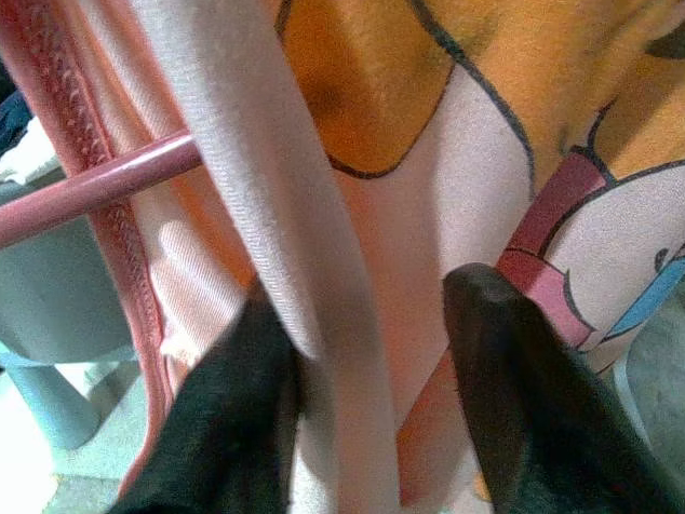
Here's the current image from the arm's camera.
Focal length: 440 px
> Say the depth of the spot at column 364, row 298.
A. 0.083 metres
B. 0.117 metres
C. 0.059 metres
A
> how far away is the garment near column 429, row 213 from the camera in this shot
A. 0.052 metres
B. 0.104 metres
B
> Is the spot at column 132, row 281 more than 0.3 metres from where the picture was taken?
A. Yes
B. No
B
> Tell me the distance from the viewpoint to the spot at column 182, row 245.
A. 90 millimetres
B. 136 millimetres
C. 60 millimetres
A
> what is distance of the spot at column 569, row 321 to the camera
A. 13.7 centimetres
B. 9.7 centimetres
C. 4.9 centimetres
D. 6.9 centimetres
A
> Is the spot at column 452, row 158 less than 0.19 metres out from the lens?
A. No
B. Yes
B
